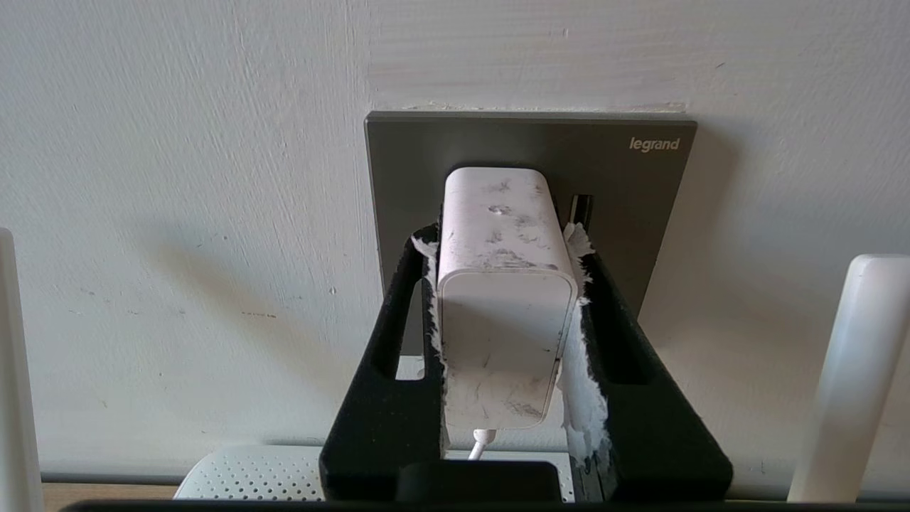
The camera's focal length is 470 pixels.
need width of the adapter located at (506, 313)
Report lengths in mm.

29 mm.

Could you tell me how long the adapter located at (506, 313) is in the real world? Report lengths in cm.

7 cm.

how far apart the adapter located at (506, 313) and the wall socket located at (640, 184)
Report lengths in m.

0.07 m.

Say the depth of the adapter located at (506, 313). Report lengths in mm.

101 mm.

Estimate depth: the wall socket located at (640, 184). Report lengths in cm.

14 cm.

